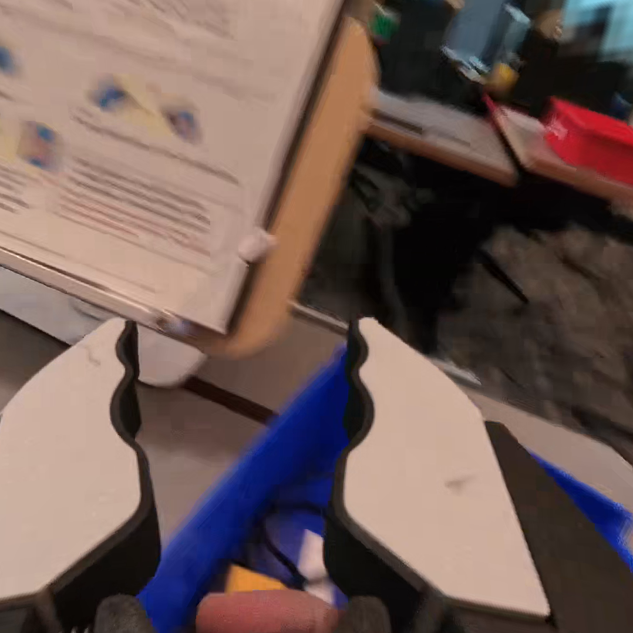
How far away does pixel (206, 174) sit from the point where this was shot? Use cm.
31.7 cm
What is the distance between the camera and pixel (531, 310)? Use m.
2.612 m
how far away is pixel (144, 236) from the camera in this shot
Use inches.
12.4 in
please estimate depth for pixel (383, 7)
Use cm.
244.4 cm
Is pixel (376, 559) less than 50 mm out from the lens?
no
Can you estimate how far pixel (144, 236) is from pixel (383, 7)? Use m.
2.579 m
